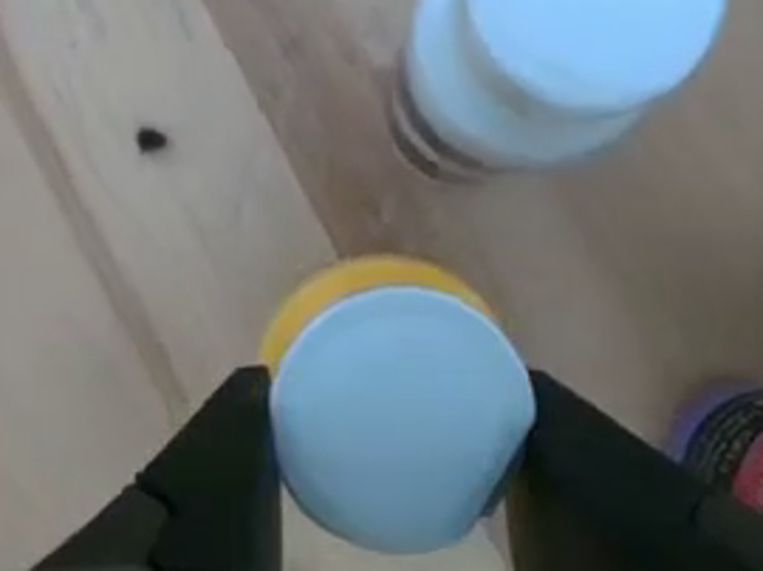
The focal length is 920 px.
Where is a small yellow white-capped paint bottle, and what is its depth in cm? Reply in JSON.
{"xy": [388, 351], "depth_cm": 8.8}
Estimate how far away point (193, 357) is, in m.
0.191
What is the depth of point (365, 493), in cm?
8.8
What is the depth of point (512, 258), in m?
0.190
